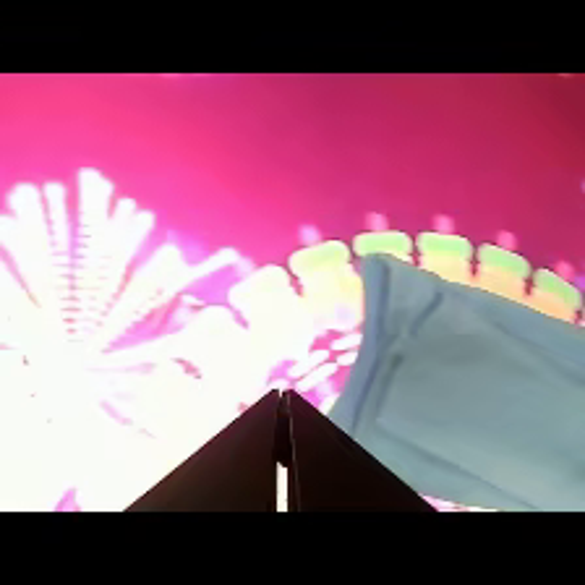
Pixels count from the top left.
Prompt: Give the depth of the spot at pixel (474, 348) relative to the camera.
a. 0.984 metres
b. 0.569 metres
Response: b

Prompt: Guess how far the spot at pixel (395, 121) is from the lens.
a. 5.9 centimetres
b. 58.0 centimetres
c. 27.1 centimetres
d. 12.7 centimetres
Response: b

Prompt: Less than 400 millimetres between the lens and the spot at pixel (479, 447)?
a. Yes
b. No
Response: b

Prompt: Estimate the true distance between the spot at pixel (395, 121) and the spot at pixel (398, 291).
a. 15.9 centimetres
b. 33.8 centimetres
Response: a

